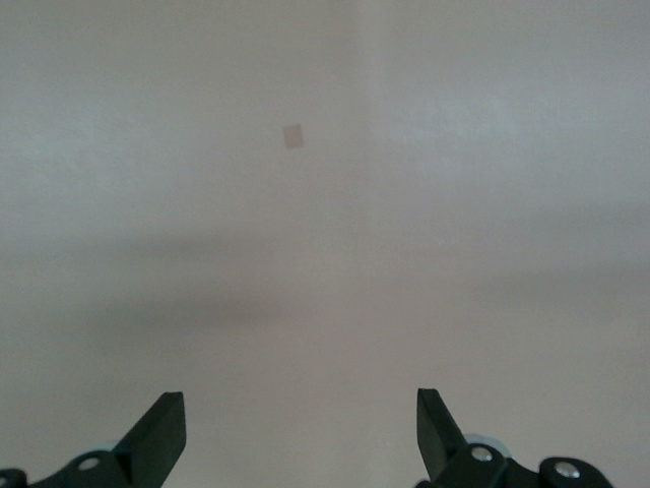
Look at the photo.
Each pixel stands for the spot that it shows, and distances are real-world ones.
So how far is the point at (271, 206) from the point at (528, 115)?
roughly 35.7cm
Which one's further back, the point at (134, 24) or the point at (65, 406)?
the point at (65, 406)
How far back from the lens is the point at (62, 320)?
roughly 55.3cm
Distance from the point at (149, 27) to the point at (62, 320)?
roughly 41.2cm
